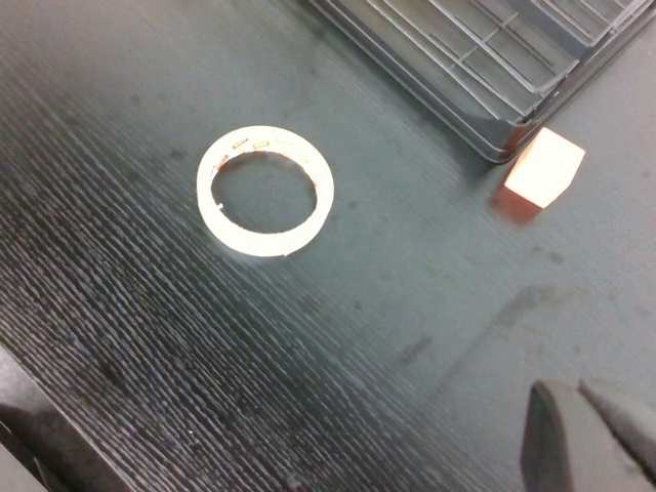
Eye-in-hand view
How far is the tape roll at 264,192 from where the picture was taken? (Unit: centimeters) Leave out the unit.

44.6

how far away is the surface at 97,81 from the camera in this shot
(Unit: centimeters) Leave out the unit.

45.3

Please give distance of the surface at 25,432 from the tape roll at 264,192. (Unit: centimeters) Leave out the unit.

69.7

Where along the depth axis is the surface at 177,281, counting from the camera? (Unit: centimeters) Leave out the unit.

41.0

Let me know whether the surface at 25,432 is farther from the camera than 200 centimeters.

Nope.

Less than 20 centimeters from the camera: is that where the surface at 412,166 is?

Nope.

